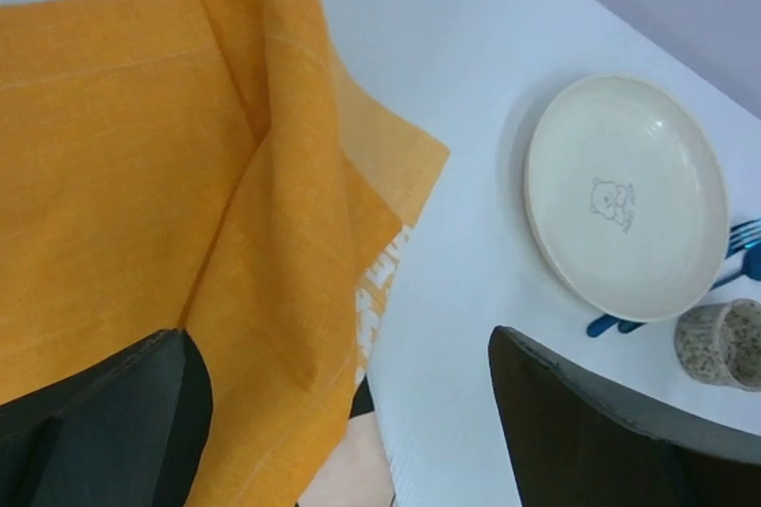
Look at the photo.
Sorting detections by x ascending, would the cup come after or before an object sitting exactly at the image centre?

after

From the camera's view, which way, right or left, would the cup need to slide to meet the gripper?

left

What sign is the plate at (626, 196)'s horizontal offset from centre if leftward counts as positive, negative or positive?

negative

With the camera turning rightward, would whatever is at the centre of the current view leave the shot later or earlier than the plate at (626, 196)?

earlier

